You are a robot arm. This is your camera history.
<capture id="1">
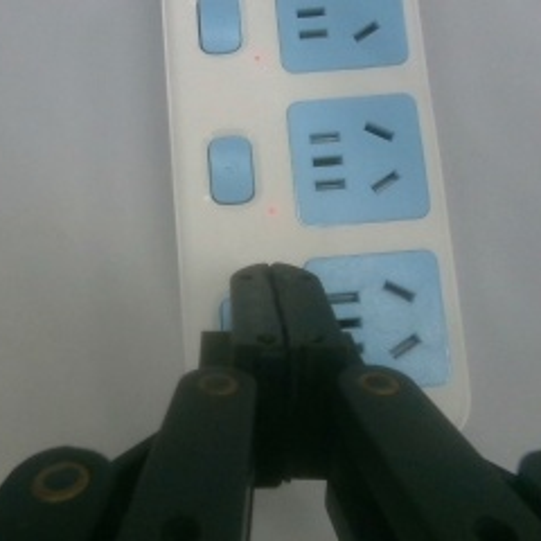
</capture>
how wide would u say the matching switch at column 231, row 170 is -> About 11mm.
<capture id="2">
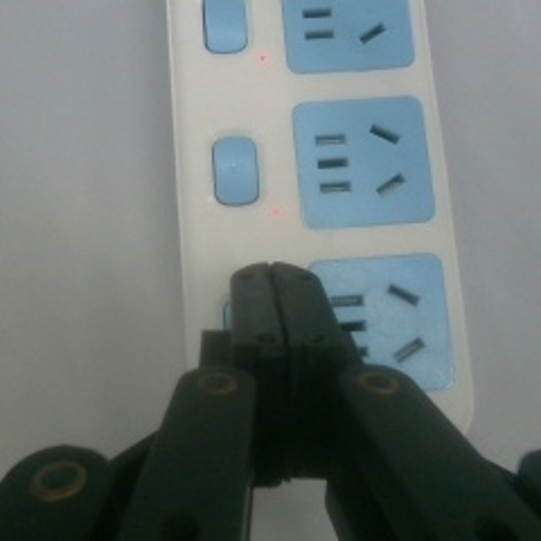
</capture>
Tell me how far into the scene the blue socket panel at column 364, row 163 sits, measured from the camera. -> About 129mm.
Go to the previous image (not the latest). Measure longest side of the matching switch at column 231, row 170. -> About 19mm.
